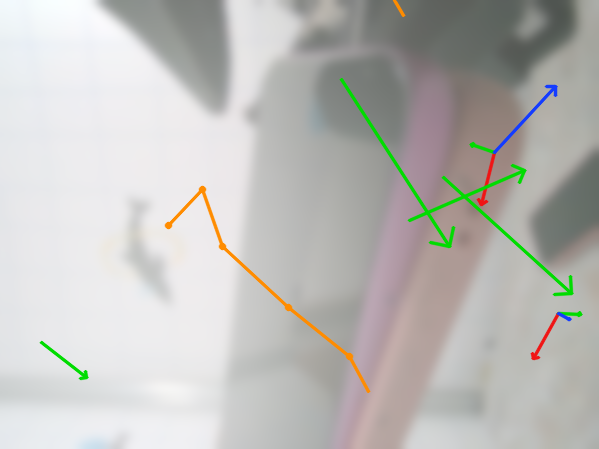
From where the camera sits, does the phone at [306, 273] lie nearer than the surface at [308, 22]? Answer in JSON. {"estimate": true}
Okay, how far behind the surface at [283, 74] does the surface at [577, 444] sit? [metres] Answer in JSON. {"estimate_m": 0.317}
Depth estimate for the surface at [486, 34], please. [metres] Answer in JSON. {"estimate_m": 0.112}
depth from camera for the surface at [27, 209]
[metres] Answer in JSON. {"estimate_m": 0.657}
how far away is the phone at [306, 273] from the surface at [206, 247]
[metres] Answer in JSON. {"estimate_m": 0.607}
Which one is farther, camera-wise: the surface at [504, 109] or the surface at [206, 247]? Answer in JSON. {"estimate": "surface at [206, 247]"}
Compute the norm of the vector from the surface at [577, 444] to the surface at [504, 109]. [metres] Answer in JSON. {"estimate_m": 0.505}
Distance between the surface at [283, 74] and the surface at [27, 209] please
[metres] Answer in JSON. {"estimate_m": 0.711}
